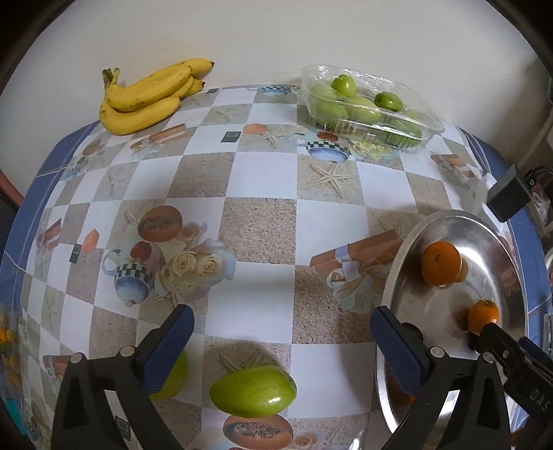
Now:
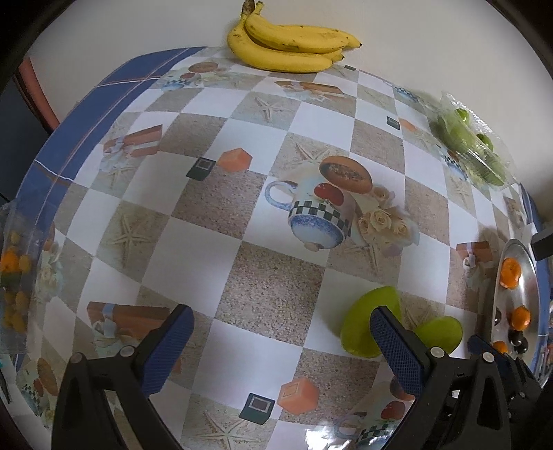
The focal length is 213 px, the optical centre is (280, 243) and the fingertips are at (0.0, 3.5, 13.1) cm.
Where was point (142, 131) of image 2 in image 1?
[52, 226]
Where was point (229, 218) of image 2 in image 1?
[87, 290]
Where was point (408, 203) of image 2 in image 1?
[224, 230]
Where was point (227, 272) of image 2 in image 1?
[89, 329]
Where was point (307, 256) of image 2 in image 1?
[126, 311]
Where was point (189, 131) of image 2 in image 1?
[72, 222]
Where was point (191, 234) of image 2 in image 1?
[73, 304]
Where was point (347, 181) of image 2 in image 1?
[157, 232]
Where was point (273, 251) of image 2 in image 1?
[108, 310]
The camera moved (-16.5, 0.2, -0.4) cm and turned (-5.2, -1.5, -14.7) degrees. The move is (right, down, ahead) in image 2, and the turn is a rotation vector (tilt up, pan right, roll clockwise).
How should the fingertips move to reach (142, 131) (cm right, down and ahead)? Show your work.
In image 1: (52, 226)
Lens distortion: too large to triangulate
Depth ~ 18.7 cm
Right of the camera ~ -16.4 cm
Down from the camera ~ -13.4 cm
Offset = (right, down, depth) - fingertips = (-16.4, -13.4, 18.7) - (0.0, 3.5, 13.1) = (-16.4, -16.9, 5.6) cm
Is that point where the fingertips would close? no
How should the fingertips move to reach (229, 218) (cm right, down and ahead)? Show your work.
In image 1: (87, 290)
Lens distortion: too large to triangulate
Depth ~ 16.3 cm
Right of the camera = (x - centre x) * depth / focal length = (229 - 280) * 16.3 / 213 = -3.9 cm
Down from the camera = (y - centre y) * depth / focal length = (218 - 243) * 16.3 / 213 = -1.9 cm
Offset = (right, down, depth) - fingertips = (-3.9, -1.9, 16.3) - (0.0, 3.5, 13.1) = (-3.9, -5.4, 3.2) cm
Is that point where the fingertips would close? no
